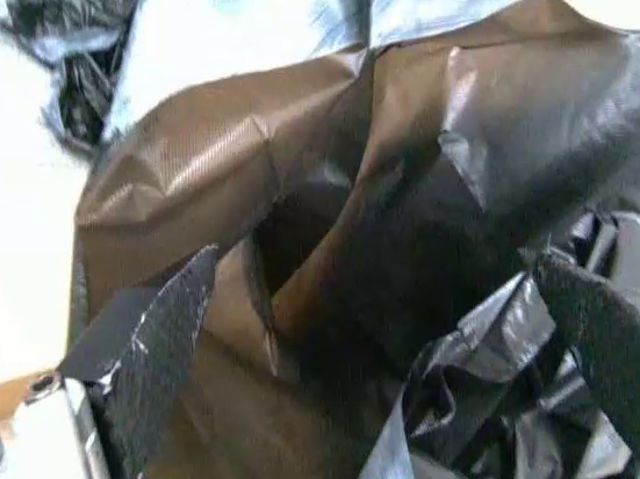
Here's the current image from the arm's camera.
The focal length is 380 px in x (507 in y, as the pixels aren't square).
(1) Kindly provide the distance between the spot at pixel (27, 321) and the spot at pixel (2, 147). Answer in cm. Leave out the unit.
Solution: 37.0
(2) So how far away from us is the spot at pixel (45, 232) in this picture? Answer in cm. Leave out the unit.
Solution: 58.5
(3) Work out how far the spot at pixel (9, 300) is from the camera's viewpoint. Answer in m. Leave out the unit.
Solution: 0.499
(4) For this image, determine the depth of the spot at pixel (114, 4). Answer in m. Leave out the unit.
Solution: 0.974
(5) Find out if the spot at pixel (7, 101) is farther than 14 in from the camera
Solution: yes
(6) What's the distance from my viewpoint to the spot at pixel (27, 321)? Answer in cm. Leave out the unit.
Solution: 49.6
